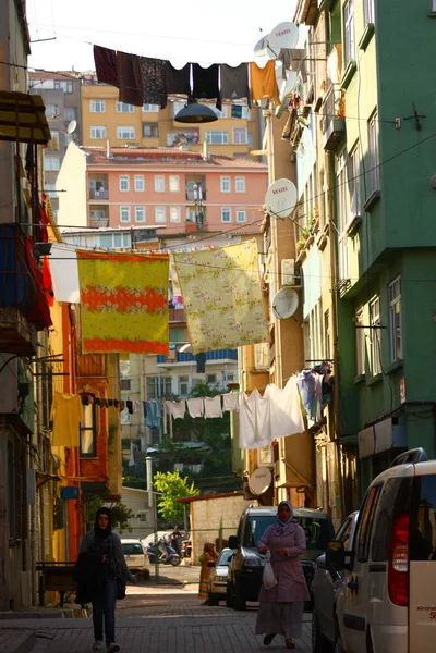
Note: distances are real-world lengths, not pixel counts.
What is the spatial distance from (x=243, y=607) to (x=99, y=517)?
9.47 meters

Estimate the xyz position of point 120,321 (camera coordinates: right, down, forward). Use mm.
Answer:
(-1968, -99, 30500)

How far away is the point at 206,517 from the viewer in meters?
77.2

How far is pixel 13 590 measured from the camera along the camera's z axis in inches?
1125

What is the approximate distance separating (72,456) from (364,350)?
22731mm

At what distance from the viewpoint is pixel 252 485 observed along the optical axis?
4959 centimetres

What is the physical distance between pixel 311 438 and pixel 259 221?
56.9ft

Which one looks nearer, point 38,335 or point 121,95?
point 121,95

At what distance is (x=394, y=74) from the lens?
2652 centimetres

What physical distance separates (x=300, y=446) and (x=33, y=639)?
78.4 feet

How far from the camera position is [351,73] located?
29.4 m

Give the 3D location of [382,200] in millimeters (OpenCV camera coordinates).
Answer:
(2845, -2183, 26219)

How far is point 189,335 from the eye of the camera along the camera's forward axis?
3238 centimetres

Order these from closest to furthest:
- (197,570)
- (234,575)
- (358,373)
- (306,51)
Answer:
(234,575)
(358,373)
(306,51)
(197,570)

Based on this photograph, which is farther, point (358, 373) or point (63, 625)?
point (358, 373)

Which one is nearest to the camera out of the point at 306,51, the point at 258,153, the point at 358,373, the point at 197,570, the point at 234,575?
the point at 234,575

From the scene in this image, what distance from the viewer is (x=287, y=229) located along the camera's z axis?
45.0 meters

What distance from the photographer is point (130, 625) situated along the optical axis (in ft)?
72.8

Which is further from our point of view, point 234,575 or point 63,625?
point 234,575

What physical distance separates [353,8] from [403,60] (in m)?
3.54

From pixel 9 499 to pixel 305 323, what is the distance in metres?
14.7

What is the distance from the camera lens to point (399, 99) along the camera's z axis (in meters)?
26.5

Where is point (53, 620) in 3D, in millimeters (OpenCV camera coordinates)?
(-2584, 4644, 23812)
